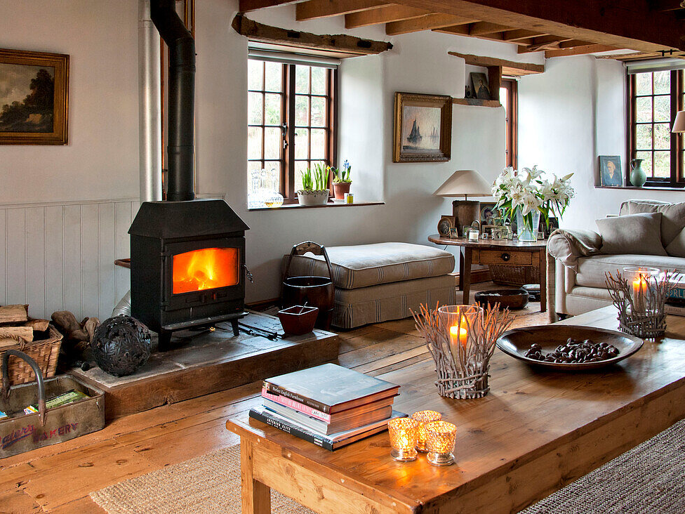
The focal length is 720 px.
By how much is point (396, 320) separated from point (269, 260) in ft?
3.51

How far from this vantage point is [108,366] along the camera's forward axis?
11.1 ft

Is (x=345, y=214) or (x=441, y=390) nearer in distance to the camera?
(x=441, y=390)

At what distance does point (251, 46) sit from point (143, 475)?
3612 mm

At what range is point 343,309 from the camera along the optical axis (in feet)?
16.4

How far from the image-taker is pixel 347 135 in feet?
20.7

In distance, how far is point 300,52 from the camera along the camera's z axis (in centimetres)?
578

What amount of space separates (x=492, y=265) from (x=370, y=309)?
7.14ft

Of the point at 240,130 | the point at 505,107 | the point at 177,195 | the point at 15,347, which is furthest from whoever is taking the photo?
the point at 505,107

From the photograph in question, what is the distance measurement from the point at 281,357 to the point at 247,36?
2.46 m

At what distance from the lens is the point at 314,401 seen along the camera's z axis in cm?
175

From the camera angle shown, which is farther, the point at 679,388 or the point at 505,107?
the point at 505,107

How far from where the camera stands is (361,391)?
1805mm

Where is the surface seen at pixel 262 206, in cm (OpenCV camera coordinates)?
(-63, -40, 558)

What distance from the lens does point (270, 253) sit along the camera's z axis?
18.0 ft

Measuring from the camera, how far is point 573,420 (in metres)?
1.90

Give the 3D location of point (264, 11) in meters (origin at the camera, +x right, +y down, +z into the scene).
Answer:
(-0.57, -1.80, 5.24)

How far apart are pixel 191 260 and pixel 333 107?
283 cm

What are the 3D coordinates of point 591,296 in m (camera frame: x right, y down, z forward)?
(1.72, 0.27, 4.94)

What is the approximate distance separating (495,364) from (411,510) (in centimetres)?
108

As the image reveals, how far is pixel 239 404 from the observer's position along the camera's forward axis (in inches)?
140

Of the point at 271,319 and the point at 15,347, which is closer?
the point at 15,347

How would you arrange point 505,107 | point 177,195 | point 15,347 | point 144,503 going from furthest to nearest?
point 505,107
point 177,195
point 15,347
point 144,503
